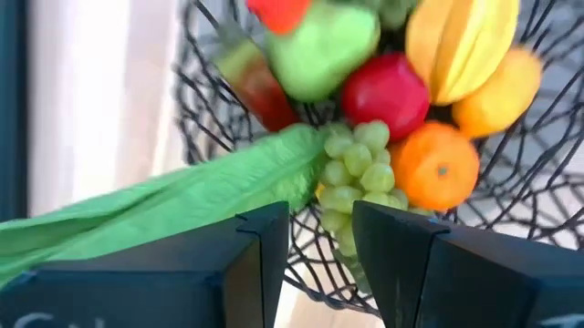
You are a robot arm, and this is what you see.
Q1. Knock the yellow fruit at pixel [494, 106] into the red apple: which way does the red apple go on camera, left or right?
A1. Left

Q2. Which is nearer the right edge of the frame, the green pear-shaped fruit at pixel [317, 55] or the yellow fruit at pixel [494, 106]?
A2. The yellow fruit

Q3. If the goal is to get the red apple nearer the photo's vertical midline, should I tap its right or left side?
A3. Right

